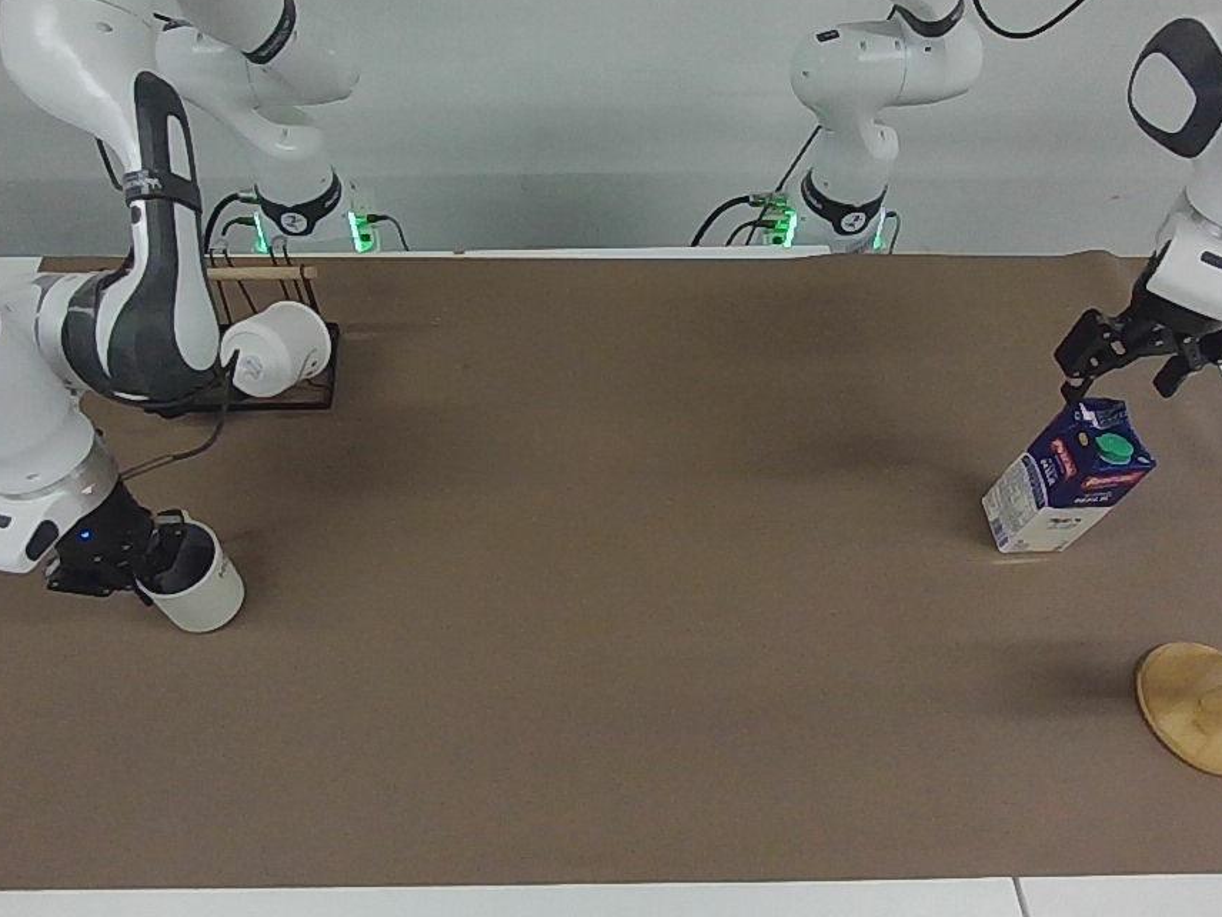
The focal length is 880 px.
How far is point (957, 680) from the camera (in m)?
0.896
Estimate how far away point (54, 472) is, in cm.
67.9
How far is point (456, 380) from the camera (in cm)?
111.5
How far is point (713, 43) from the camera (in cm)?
166.5
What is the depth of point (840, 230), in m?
1.318
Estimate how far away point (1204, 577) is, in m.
0.973
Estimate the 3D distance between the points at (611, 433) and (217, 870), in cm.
60.5
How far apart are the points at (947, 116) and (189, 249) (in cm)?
163.9
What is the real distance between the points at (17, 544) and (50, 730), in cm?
28.2
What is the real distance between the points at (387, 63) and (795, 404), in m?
1.082
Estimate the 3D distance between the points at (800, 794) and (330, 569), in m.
0.534
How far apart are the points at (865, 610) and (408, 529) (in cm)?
50.9
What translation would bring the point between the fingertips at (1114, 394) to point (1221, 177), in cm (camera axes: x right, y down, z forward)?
-4.1, -14.8, -19.2
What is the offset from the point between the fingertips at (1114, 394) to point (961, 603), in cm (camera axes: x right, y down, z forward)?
-8.7, 22.0, 12.7
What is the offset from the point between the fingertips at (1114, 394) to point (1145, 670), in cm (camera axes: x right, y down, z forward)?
8.6, 28.1, 8.8
